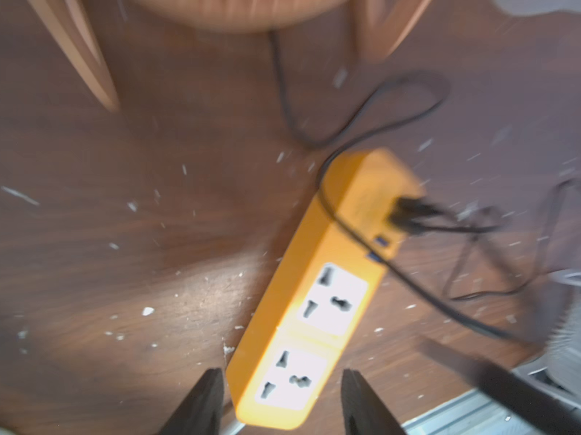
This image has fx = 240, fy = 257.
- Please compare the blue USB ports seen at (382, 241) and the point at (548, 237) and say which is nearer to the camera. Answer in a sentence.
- The closer one is the blue USB ports seen at (382, 241).
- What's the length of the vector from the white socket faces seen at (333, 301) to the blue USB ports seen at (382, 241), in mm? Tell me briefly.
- Approximately 45 millimetres.
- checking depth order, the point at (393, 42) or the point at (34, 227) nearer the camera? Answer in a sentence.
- The closer one is the point at (34, 227).
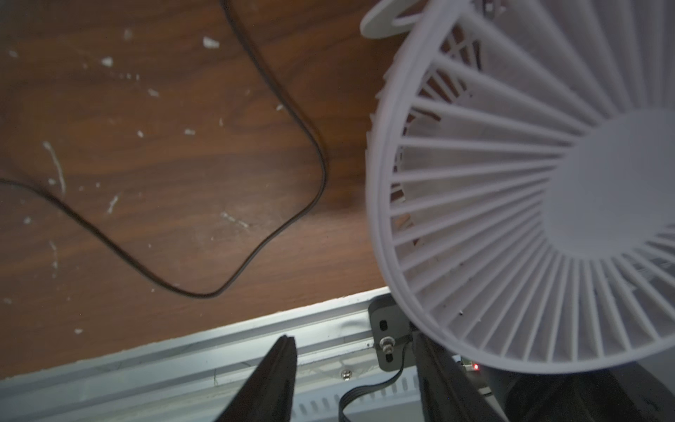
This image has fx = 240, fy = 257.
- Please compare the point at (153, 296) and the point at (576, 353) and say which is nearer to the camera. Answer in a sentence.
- The closer one is the point at (576, 353).
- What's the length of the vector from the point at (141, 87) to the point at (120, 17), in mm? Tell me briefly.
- Approximately 28 millimetres.
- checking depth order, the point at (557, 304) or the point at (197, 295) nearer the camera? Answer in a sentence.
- The closer one is the point at (557, 304).
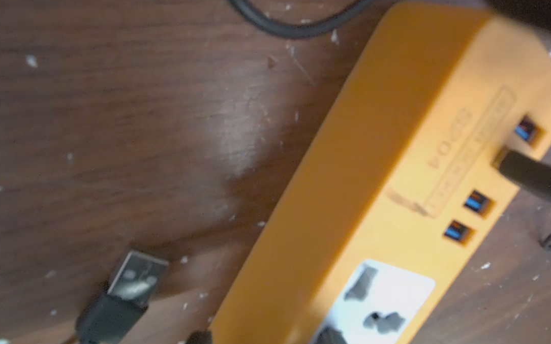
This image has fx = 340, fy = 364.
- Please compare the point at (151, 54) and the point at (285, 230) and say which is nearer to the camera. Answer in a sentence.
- The closer one is the point at (151, 54).
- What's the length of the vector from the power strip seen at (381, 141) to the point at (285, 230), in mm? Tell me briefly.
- Approximately 39 millimetres.
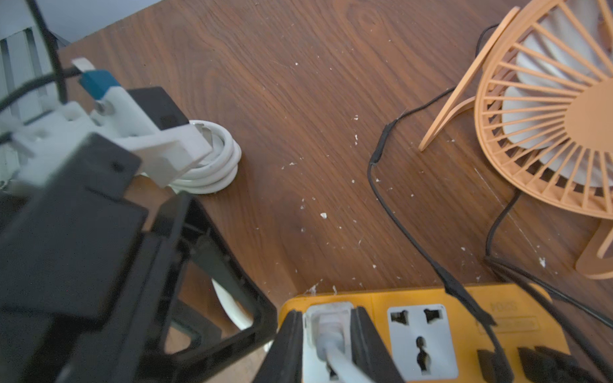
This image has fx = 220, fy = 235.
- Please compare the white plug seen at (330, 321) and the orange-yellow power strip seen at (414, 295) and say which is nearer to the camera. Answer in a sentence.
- The closer one is the white plug.
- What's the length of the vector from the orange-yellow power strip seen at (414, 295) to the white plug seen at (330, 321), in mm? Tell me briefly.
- Approximately 63 millimetres.
